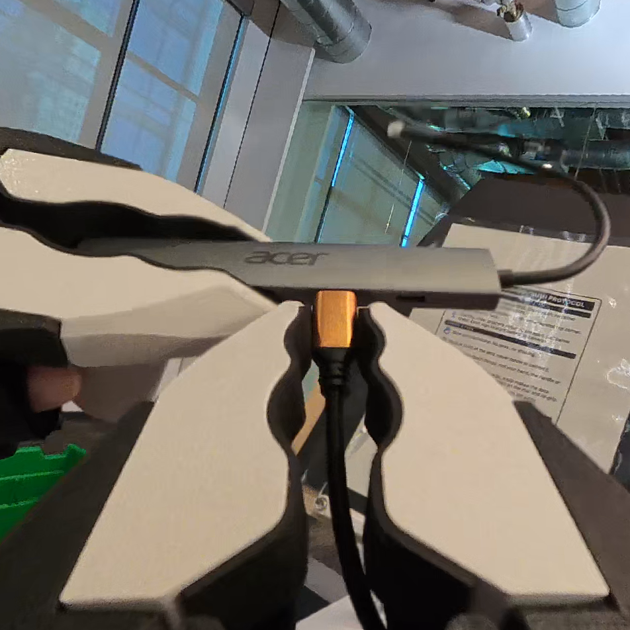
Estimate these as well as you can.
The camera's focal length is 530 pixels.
[request] distance camera the spot at pixel (115, 539)
a. 47 mm b. 71 mm
[reply] b. 71 mm
[request] Check which of the spot at pixel (101, 57) and the spot at pixel (246, 515) is farther from the camera.
a. the spot at pixel (246, 515) b. the spot at pixel (101, 57)
[reply] b. the spot at pixel (101, 57)
[request] Does the spot at pixel (30, 315) lie beyond 200 mm of the camera?
a. No b. Yes
[reply] a. No
[request] Range to the spot at pixel (443, 376)?
a. 174 mm b. 99 mm c. 306 mm d. 56 mm
[reply] b. 99 mm
[request] what depth is the spot at pixel (37, 521) at
a. 40 mm b. 74 mm
[reply] b. 74 mm
[request] Please tell me the depth of the spot at pixel (578, 612) as seen from the camera.
a. 35 mm b. 59 mm c. 102 mm d. 20 mm
[reply] b. 59 mm
